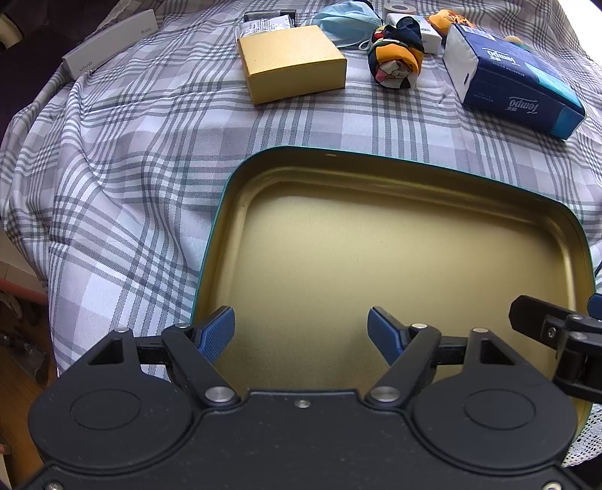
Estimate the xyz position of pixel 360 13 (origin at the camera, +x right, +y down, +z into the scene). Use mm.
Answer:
(66, -271, 239)

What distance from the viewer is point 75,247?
0.150 meters

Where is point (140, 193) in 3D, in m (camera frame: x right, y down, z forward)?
(-0.141, -0.045, 0.212)

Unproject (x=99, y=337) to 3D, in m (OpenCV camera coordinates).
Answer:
(-0.129, 0.057, 0.135)

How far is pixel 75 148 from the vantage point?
0.608 ft

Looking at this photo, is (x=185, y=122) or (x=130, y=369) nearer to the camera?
(x=130, y=369)

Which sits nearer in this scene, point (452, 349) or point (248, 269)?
point (452, 349)

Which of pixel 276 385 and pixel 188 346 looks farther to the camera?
pixel 276 385

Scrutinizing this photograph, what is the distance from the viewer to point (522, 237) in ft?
0.608

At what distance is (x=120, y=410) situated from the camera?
0.152 ft

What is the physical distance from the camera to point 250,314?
172 millimetres

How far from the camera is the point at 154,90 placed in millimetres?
254

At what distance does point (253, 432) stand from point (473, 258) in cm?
19.2

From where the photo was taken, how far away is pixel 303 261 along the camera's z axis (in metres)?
0.184

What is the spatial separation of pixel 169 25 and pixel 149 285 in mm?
475

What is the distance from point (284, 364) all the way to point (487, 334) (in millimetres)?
118

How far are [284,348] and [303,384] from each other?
0.025 meters

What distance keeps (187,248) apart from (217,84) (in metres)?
0.173

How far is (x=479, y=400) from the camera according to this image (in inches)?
1.96

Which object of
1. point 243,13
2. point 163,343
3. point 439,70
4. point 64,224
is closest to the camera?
point 163,343

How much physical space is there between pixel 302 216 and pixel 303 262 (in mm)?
33

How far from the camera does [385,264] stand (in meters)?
0.182

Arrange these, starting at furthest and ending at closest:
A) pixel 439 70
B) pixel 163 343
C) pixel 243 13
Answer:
pixel 243 13 > pixel 439 70 > pixel 163 343
